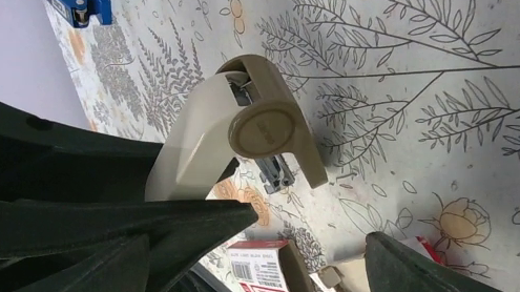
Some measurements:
Query: What lateral offset do the fingertips have to make up to be aligned with the stapler at (242, 112) (centimetres)? Count left as positive.
Result: 0.5
Query: What is the forward (approach-axis) distance from the jaw tips to the stapler at (242, 112) (centimetres)?
Result: 2.1
